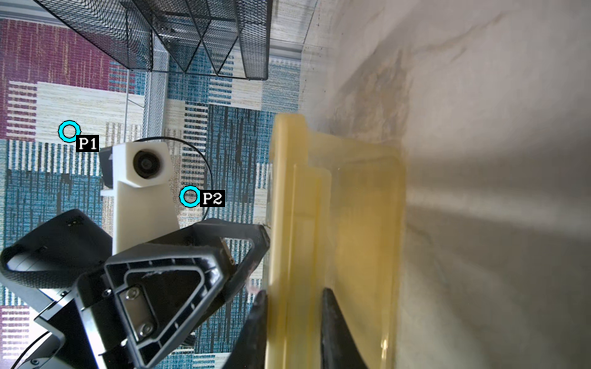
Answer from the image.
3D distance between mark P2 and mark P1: 33cm
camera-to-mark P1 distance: 53cm
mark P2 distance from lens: 59cm
